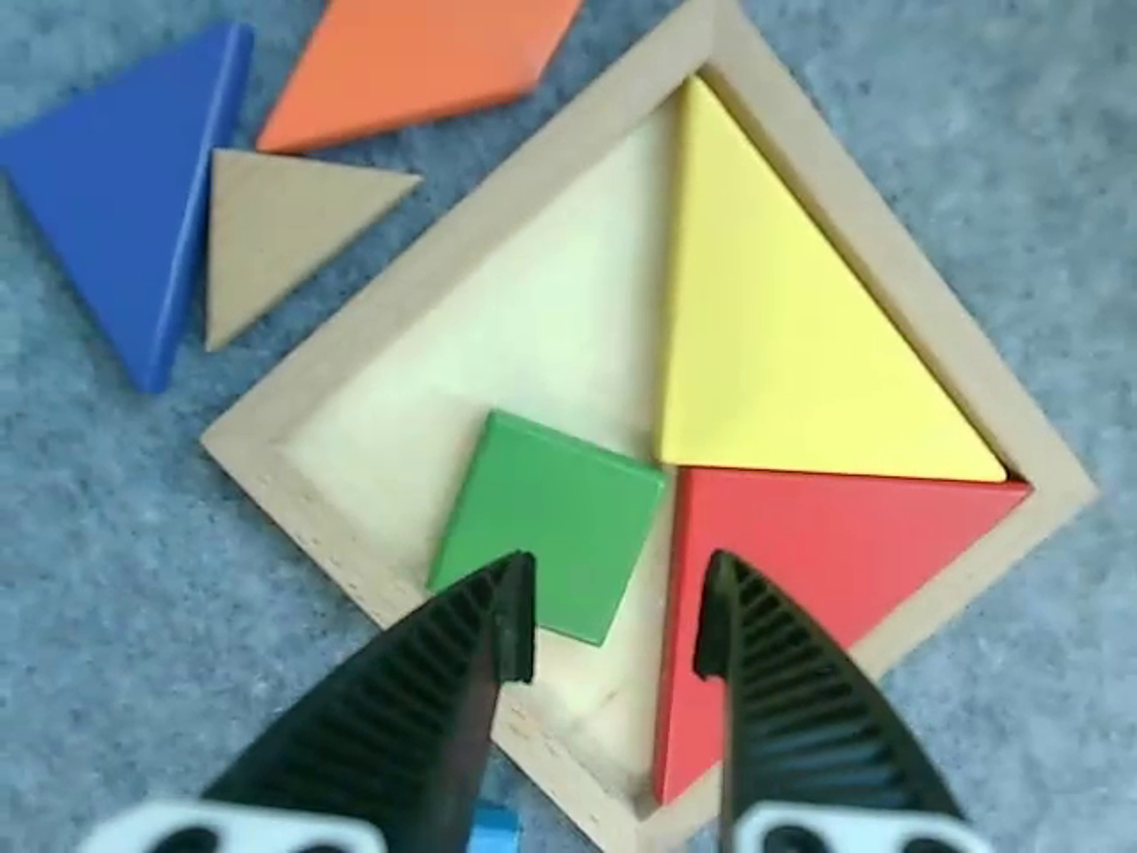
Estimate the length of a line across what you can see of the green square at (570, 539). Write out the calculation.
True span ≈ 3.5 cm
Edges: (457, 497), (636, 563)
Span in the image = √((636 - 457)² + (563 - 497)²) = 191 px
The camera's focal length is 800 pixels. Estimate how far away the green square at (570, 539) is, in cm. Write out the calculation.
Depth = focal length × true span / span in the image = 800 × 3.5 / 191 = 14.7 cm
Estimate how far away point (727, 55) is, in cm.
13.9
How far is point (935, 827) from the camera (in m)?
0.074
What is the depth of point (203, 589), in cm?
15.1
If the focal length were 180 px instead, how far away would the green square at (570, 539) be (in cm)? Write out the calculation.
Depth = focal length × true span / span in the image = 180 × 3.5 / 191 = 3.3 cm
